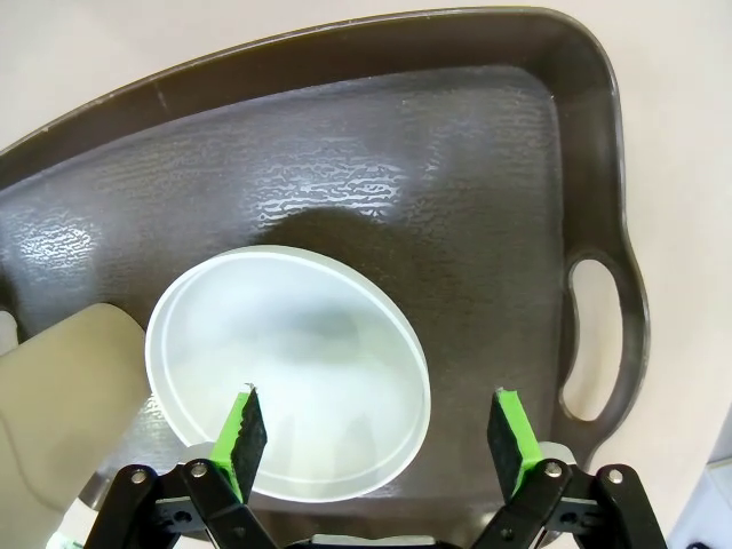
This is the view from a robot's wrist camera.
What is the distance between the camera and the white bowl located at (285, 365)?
19.8 cm

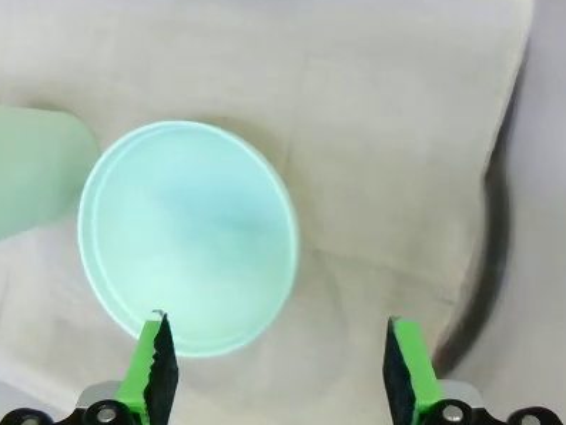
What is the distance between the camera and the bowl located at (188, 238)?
28.0 cm

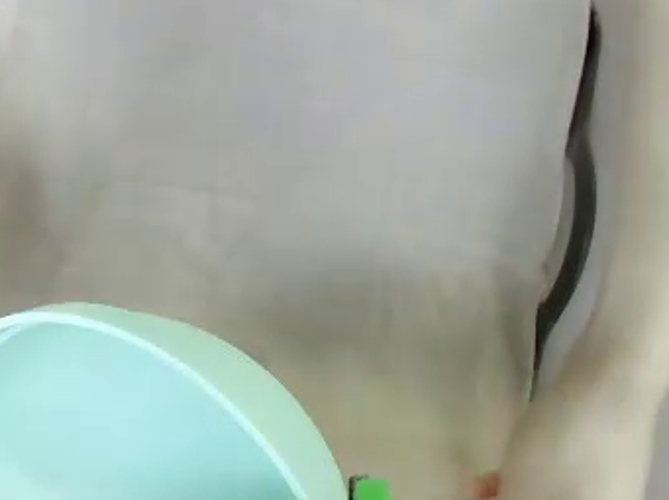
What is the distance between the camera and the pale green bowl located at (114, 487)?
16.5 cm

